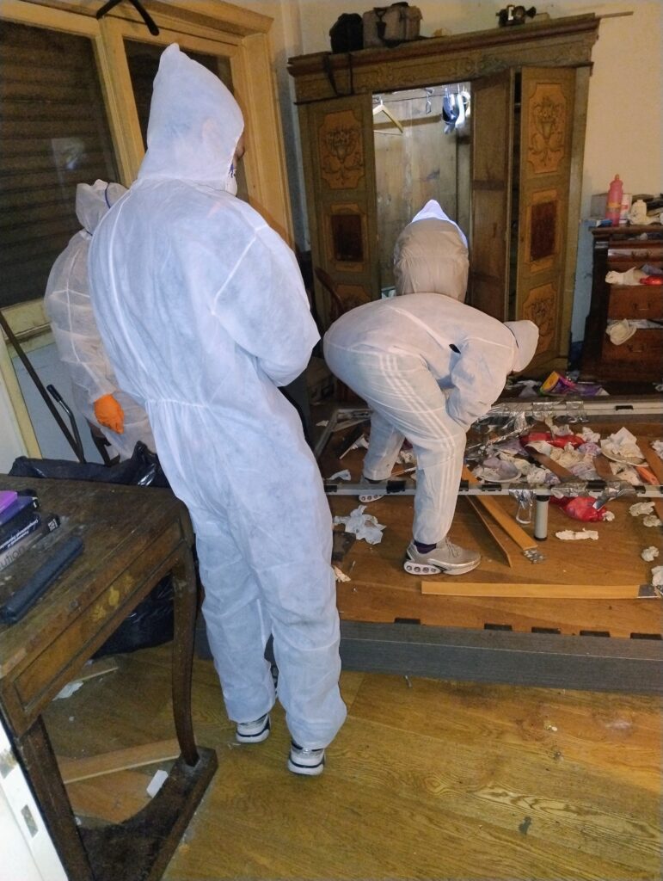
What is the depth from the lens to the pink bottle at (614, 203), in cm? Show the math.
Opposite edges: (617, 174), (611, 225)
Real span parallel to the image plane ≈ 31.2 cm
Span in the image = sqrt((617 - 611)^2 + (225 - 174)^2) = 51 px
Focal length ≈ 610 px
Distance from the camera = focal length * real span / span in the image = 610 * 31.2 / 51 = 373.2 cm
